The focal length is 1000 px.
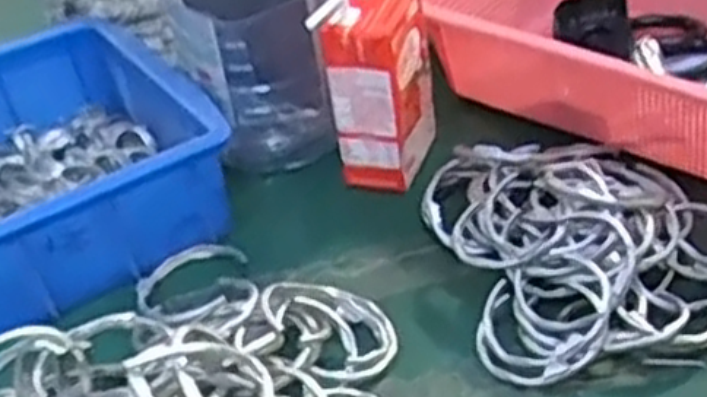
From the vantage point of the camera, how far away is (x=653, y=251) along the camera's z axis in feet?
1.668

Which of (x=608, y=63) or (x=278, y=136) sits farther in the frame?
(x=278, y=136)

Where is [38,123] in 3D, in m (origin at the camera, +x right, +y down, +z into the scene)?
(-0.193, -0.045, 0.673)

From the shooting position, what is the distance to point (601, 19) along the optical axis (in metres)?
0.674

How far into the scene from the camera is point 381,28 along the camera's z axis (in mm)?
560

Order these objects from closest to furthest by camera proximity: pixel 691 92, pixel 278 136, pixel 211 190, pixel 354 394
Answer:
pixel 354 394, pixel 691 92, pixel 211 190, pixel 278 136

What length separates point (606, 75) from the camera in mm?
566

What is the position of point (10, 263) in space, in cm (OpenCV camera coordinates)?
(-16.9, 3.4, 53.6)

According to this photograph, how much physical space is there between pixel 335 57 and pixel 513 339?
0.187 metres

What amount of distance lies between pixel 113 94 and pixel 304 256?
189 mm

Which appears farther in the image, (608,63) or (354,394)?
(608,63)

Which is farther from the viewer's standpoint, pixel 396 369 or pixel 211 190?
pixel 211 190

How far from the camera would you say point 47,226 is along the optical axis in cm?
53.9

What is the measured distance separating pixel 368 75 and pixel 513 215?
0.372 ft

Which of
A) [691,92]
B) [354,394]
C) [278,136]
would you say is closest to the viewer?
[354,394]

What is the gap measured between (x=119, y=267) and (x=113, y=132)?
0.398 ft

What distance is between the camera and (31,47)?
0.661 m

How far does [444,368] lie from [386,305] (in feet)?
0.188

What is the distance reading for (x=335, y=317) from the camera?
52.2 centimetres

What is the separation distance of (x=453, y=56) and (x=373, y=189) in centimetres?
10.4

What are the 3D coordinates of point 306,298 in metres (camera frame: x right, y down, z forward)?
(-0.023, 0.052, 0.524)

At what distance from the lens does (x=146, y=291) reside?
560 mm

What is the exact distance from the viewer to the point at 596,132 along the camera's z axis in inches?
24.10
